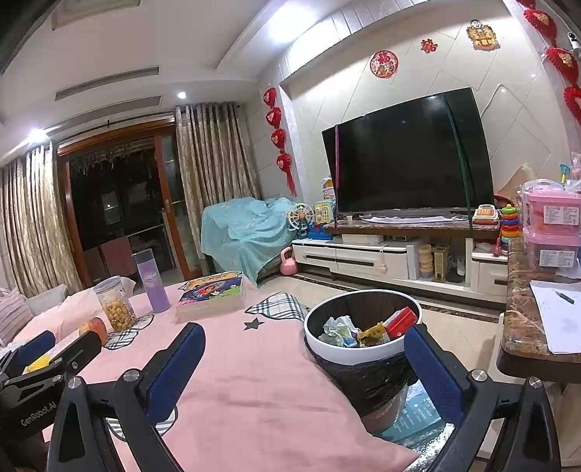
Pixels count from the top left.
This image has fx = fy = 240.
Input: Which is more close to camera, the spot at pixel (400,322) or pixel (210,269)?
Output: The spot at pixel (400,322).
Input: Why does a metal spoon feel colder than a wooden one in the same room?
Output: Metal conducts heat away from your hand faster than wood does.
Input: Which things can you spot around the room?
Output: There is a large television, a round bin with wrappers in it, a clear jar of snacks, a colourful box, stacked rings, pink-lidded tubs and curtains.
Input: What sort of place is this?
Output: It looks like a living room with a high ceiling, long curtains and red wall decorations.
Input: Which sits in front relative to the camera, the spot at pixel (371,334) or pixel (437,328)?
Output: The spot at pixel (371,334).
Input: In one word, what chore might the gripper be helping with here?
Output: Tidying
